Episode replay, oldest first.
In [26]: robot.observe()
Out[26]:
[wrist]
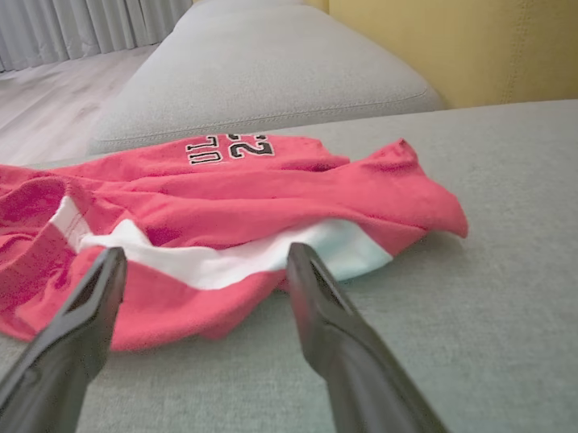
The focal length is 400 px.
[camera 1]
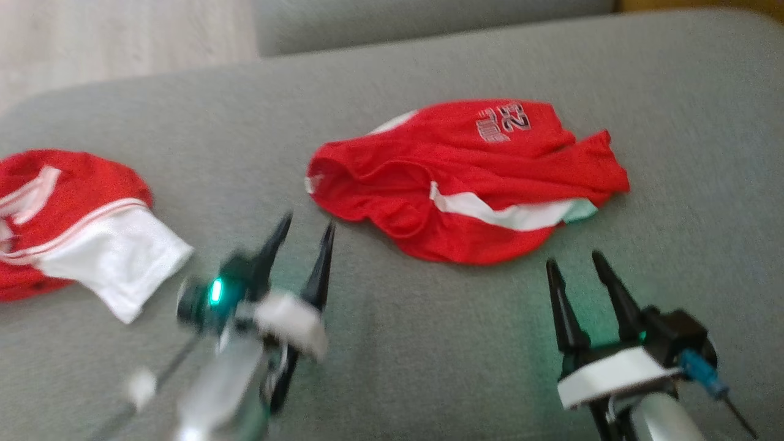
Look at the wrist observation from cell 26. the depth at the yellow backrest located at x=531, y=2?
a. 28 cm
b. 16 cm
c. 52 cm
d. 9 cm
c
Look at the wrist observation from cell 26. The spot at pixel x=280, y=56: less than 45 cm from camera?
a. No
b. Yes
a
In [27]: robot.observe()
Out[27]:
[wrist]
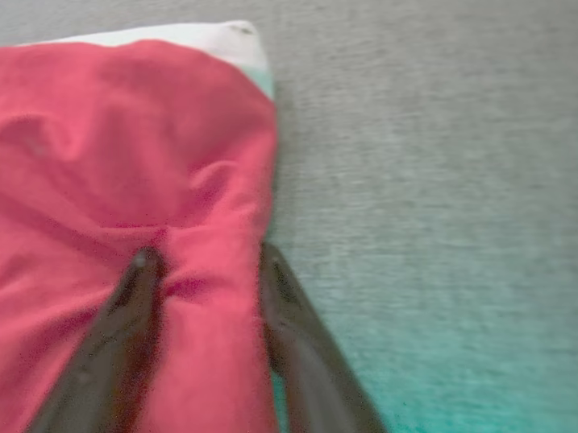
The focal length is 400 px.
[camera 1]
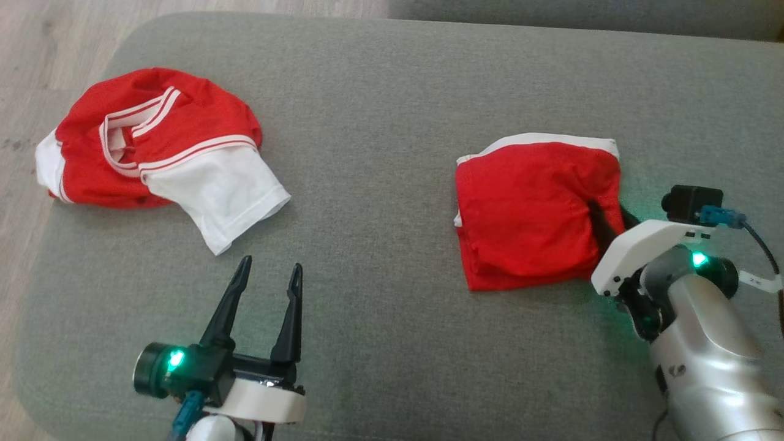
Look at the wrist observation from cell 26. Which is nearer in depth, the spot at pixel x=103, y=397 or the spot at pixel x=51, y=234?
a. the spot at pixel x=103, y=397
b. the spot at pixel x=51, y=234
a
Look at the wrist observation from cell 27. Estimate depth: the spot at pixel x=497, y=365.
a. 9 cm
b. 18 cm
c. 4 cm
a
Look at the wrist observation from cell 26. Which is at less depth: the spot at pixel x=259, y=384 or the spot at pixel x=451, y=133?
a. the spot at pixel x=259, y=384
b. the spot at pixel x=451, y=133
a
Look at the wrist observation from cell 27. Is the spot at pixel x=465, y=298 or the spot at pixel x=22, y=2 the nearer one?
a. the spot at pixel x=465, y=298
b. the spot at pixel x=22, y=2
a
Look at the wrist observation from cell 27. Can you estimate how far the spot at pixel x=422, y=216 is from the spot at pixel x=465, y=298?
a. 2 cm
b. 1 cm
a
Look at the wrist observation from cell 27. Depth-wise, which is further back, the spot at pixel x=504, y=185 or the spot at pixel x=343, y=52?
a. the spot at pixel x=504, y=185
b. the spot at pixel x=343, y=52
b
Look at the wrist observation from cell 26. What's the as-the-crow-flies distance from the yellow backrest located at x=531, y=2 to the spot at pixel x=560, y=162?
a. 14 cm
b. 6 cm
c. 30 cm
c
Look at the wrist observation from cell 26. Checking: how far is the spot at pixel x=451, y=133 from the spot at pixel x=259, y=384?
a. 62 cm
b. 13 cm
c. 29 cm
c
